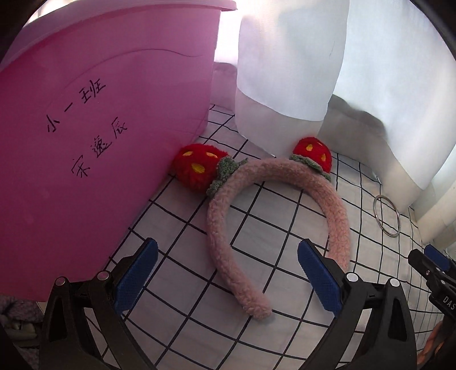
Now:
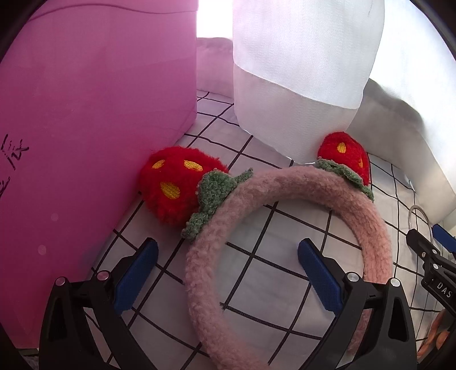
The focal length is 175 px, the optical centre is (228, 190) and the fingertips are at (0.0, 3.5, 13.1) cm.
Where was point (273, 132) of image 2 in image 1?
[262, 137]
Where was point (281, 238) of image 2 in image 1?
[266, 204]
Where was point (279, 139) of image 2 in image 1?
[266, 142]
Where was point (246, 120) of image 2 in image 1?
[244, 129]
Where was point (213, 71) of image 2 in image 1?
[219, 89]
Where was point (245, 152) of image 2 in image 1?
[242, 150]
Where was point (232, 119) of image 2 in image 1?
[233, 127]
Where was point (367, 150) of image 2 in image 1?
[337, 152]
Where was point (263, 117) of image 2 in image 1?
[255, 127]
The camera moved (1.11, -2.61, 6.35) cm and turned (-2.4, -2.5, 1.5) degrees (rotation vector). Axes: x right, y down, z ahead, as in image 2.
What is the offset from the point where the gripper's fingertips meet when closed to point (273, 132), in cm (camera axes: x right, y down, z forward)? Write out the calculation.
Match in image 1: (262, 137)
Lens distortion: small
Corrected for the turn = (262, 137) rotated by (2.4, 2.5, -1.5) degrees = (269, 127)
Shift in y = 127 - 132 = -5 px, too small to triangulate
Depth by eye ≈ 14.0 cm
Right of the camera ≈ 3.8 cm
Down from the camera ≈ -5.0 cm
Offset = (right, down, depth) - fingertips = (3.8, -5.0, 14.0) - (0.0, 3.5, 13.1) = (3.8, -8.5, 0.9) cm
Would the fingertips close on that exact spot? no
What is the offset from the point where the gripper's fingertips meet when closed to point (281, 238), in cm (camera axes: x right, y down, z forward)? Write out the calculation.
Match in image 1: (266, 204)
Lens distortion: small
Corrected for the turn = (266, 204) rotated by (2.4, 2.5, -1.5) degrees = (274, 196)
Shift in y = 196 - 238 = -42 px
Pixels from centre = 196 - 190 = 6 px
Depth = (focal length × move down - pixels from centre × move ahead) / shift = (175 × (-2.61) - 6 × 6.35) / (-42) = (-456.75 - 38.1) / (-42) = -494.85 / (-42) = 11.8 cm
Right of the camera ≈ 3.8 cm
Down from the camera ≈ 3.5 cm
Offset = (right, down, depth) - fingertips = (3.8, 3.5, 11.8) - (0.0, 3.5, 13.1) = (3.8, 0.0, -1.3) cm
Would the fingertips close on that exact spot? maybe
